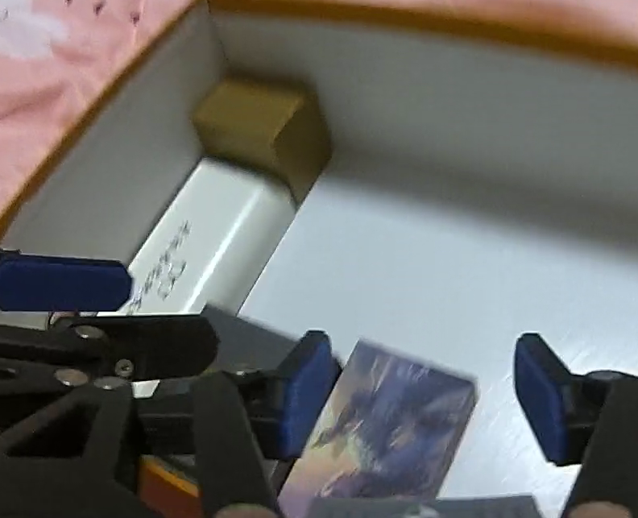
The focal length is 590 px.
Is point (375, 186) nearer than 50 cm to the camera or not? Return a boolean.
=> true
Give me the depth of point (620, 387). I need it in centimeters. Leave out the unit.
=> 8.8
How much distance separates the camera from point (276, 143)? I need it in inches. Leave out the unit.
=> 12.5
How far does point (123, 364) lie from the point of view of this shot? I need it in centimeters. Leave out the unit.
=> 15.5
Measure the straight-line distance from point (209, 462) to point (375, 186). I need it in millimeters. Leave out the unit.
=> 287
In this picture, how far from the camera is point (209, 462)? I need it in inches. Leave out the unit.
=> 2.9
